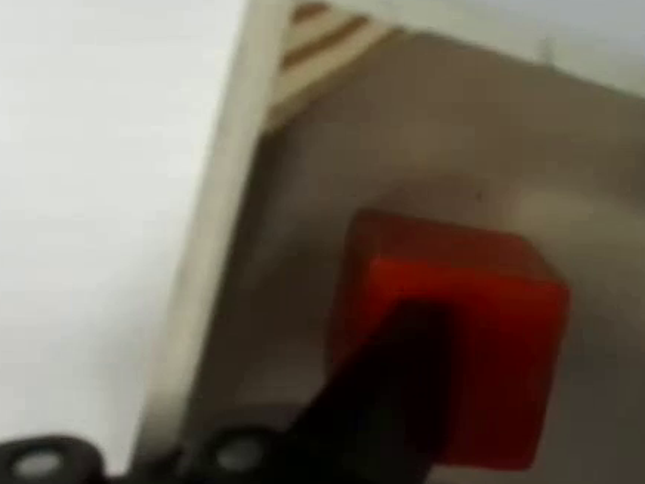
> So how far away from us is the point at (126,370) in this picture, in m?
0.185
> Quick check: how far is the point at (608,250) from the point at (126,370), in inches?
3.2
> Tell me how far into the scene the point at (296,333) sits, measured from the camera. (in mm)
183
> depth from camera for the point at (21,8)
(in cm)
17.1
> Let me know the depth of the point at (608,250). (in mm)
181
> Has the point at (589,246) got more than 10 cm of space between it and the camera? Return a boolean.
true
